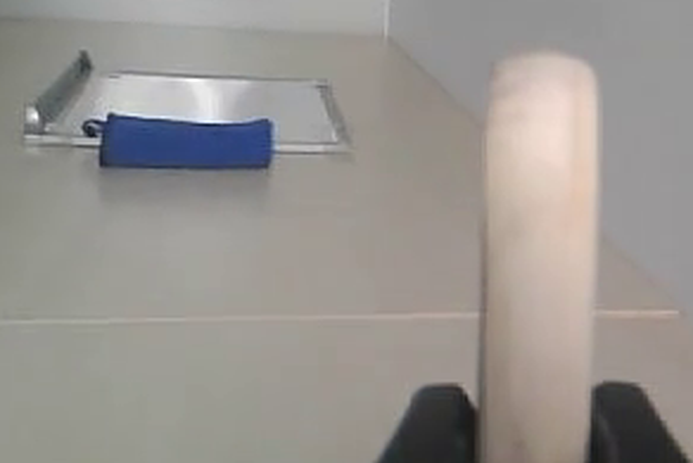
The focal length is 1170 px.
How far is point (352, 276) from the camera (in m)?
0.801
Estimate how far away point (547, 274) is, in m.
0.098
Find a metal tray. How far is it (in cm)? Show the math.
Pixel: (302, 110)
Edges: (37, 98), (338, 108)
Size in pixels = sqrt((338 - 37)**2 + (108 - 98)**2) = 301 px
Real size ~ 32.8 cm
Distance = focal length * real size / size in pixels = 1170 * 32.8 / 301 = 127.5 cm
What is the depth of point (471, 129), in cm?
132.4
